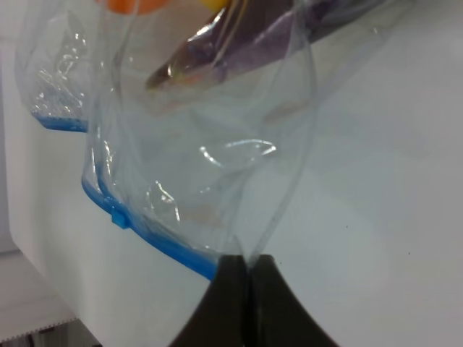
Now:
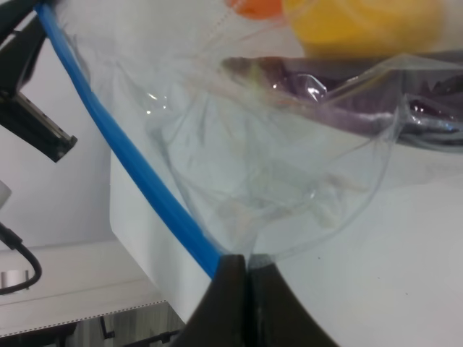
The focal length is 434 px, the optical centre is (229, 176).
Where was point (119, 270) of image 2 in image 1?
[39, 284]
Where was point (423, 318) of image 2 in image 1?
[300, 286]
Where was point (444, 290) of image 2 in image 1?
[315, 254]
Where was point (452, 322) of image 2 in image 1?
[325, 286]
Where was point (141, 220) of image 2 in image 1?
[37, 223]
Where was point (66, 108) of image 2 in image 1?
out of view
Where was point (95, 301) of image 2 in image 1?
[15, 321]
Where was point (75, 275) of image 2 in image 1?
out of view
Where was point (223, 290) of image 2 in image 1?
on the gripper
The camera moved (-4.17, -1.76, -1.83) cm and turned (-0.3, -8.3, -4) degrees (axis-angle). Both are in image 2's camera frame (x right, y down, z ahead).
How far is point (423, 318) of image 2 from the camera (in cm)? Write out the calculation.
Same point in image 1: (300, 286)
Lens distortion: small
Without the rotation = (300, 286) rotated by (0.3, 8.3, 4) degrees = (358, 294)
Disparity in x = 358 - 423 = -65 px
Pixels from centre = 358 - 229 = 129 px
Depth = (focal length * move right - pixels from centre * move ahead) / disparity = (434 * (-4.17) - 129 * (-1.83)) / (-65) = (-1809.78 - (-236.07)) / (-65) = -1573.71 / (-65) = 24.2 cm
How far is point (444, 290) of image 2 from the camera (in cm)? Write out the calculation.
Same point in image 1: (315, 254)
Lens distortion: small
Without the rotation = (315, 254) rotated by (0.3, 8.3, 4) degrees = (377, 263)
Disparity in x = 377 - 444 = -67 px
Pixels from centre = 377 - 229 = 148 px
Depth = (focal length * move right - pixels from centre * move ahead) / disparity = (434 * (-4.17) - 148 * (-1.83)) / (-67) = (-1809.78 - (-270.84)) / (-67) = -1538.94 / (-67) = 23.0 cm
